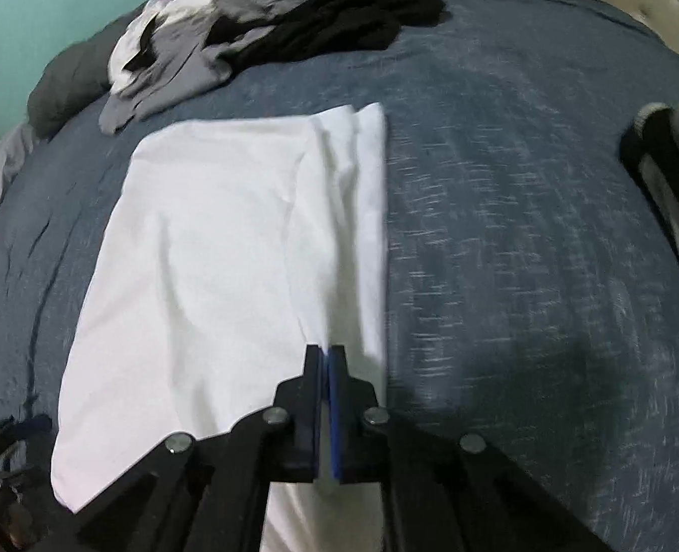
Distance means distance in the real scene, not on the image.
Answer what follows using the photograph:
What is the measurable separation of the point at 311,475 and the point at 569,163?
0.23 m

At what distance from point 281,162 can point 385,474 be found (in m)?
0.19

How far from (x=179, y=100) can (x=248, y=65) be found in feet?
0.37

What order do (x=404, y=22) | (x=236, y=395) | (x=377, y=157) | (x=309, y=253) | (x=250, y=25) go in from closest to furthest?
(x=236, y=395) < (x=309, y=253) < (x=377, y=157) < (x=404, y=22) < (x=250, y=25)

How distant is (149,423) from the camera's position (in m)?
0.14

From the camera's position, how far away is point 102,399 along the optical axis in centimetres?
15.1

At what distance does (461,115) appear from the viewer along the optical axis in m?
0.20

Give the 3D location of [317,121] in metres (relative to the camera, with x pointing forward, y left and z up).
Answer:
(0.209, 0.015, 0.114)

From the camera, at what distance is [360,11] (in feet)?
0.99

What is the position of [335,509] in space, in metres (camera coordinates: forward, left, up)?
(0.101, 0.000, -0.095)

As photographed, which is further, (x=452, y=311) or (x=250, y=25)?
(x=250, y=25)

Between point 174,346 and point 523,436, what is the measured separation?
183 mm

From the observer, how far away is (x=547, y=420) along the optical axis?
10.3 centimetres

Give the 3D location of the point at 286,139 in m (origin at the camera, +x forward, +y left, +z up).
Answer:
(0.205, 0.037, 0.098)

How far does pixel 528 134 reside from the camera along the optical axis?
0.18 m

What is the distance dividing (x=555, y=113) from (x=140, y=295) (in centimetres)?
34.3

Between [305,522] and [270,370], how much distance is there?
7.3 cm

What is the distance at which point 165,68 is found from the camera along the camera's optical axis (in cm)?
38.4

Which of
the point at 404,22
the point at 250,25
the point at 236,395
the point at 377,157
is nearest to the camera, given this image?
the point at 236,395

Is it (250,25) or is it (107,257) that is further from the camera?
(250,25)

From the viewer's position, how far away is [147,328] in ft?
0.54

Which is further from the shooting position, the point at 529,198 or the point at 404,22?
the point at 404,22

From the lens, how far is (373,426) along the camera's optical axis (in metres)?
0.08
